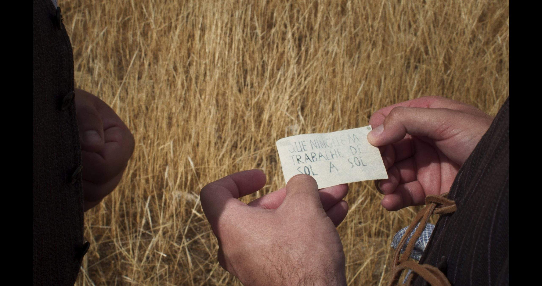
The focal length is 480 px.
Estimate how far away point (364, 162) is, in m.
0.399
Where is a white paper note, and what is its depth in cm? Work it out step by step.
Location: (332, 157)
Edge pixels: (278, 154), (381, 159)
Span in pixels = √((381 - 278)² + (159 - 154)²) = 103 px
Physical span ≈ 8.5 cm
Depth = focal length × physical span / span in pixels = 480 × 8.5 / 103 = 39.6 cm
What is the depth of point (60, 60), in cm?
32.3
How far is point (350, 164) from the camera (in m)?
0.394
